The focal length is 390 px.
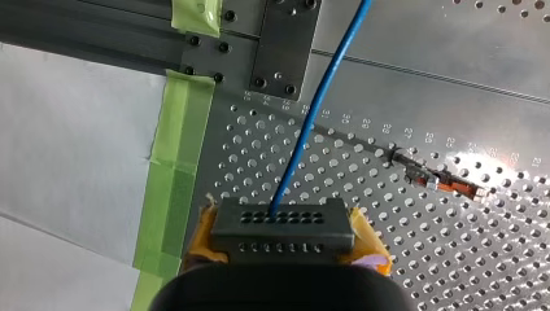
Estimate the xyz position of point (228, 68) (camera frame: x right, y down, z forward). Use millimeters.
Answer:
(-47, -98, 387)

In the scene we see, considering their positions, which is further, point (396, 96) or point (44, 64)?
point (44, 64)

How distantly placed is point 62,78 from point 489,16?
1.389 ft

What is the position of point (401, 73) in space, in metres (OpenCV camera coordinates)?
(0.117, -0.088, 0.369)

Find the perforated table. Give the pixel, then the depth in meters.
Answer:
[389, 97], 0.373 meters

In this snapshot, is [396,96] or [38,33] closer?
[396,96]

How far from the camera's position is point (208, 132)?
398 mm

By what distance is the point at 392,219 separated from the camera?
387mm

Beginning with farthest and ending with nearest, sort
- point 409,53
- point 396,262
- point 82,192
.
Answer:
point 82,192, point 396,262, point 409,53

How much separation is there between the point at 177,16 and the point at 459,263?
1.211 ft

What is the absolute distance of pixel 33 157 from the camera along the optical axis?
430mm

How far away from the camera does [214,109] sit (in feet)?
1.293

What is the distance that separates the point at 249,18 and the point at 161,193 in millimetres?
199

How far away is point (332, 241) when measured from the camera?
112 mm

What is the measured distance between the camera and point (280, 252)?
115 millimetres

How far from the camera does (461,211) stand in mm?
379

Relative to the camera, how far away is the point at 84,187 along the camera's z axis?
0.425 meters

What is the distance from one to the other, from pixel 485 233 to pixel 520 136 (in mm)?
97
